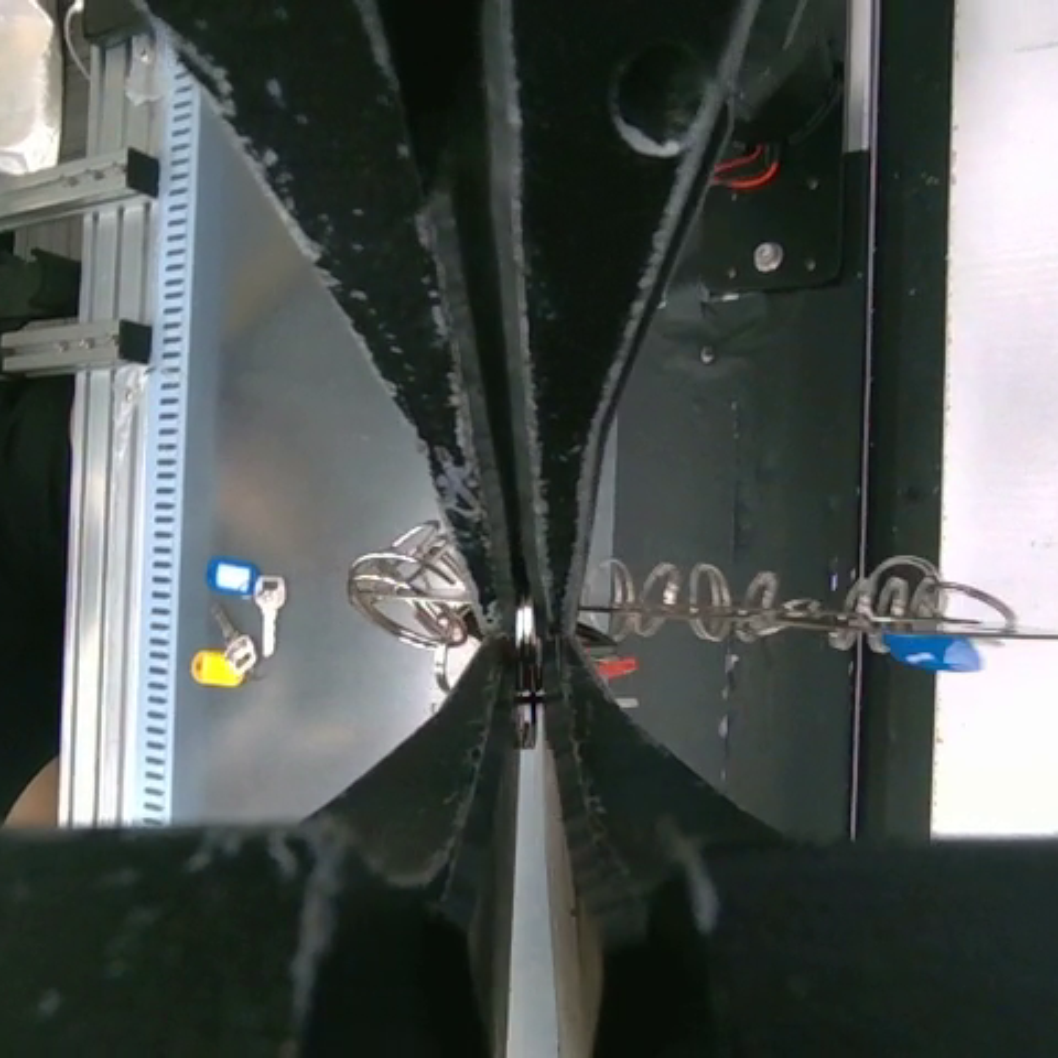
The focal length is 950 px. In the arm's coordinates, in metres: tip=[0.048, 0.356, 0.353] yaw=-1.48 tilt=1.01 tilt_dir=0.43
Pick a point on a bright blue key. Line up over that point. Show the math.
Bright blue key: pixel (931, 651)
Going straight down, the gripper lands at: (880, 603)
Gap right in the picture ≈ 0.022 m
Gap up in the picture ≈ -0.021 m
Picture right, in the arm's axes = (cos(yaw), sin(yaw)) = (cos(-1.48), sin(-1.48)) = (0.091, -0.996)
Picture up, in the arm's axes = (-sin(yaw), cos(yaw)) = (0.996, 0.091)
Move = gap right × picture right + gap up × picture up = 0.022 × (0.091, -0.996) + (-0.021) × (0.996, 0.091) = (-0.019, -0.024) m
Goal = tip + move = (0.048, 0.356) + (-0.019, -0.024) = (0.029, 0.332) m
Distance to move = √((-0.019)² + (-0.024)²) = 0.031 m
Already lined up (within 0.02 m)? 0.031 ≥ 0.02, so no
